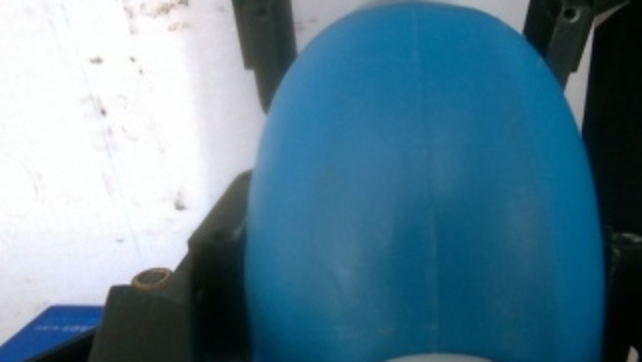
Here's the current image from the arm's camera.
i need the depth for pixel column 167, row 133
Give it in inches.
=> 11.2
Give the depth of pixel column 353, row 173 relative to the camera. Give it in inches.
=> 2.5
Estimate the camera's range to pixel column 209, row 175. Give it in inches.
=> 11.5
Between pixel column 209, row 175 and pixel column 451, row 95, how far is it? Give it in inches.
=> 9.7
Range to pixel column 423, row 83? Give it in inches.
=> 2.6
